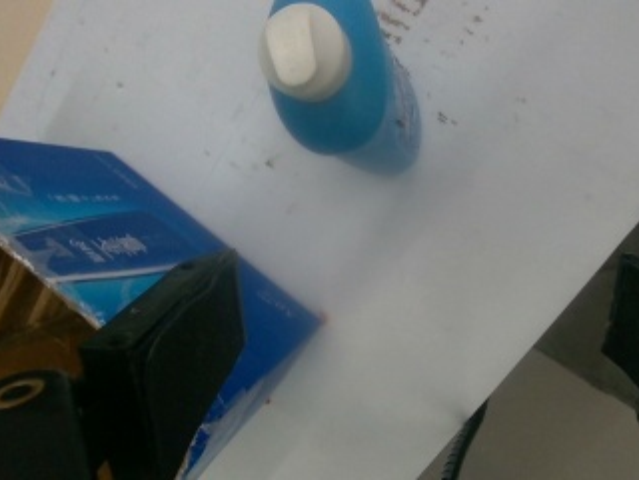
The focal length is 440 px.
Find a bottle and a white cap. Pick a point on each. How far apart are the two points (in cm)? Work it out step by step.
Bottle: pixel (342, 95), depth: about 16.4 cm
White cap: pixel (304, 45), depth: about 14.7 cm
Offset in the image plane: about 1.6 cm
Depth offset = 16.4 - 14.7 = 1.7 cm
Distance = sqrt(offset in the image plane^2 + depth offset^2) = sqrt(1.6^2 + 1.7^2) = 2.3 cm
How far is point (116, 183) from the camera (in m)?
0.342
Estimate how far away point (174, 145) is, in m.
0.374
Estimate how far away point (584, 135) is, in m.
0.315
